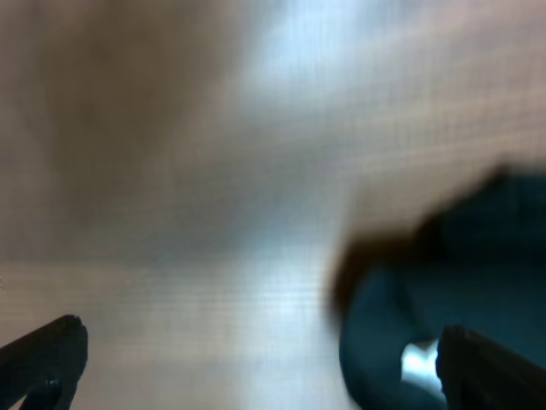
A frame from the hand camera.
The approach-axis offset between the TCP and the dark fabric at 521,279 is 8.5 centimeters.
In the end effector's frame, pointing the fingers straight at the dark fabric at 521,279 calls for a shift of 13.6 centimeters right and 4.7 centimeters down.
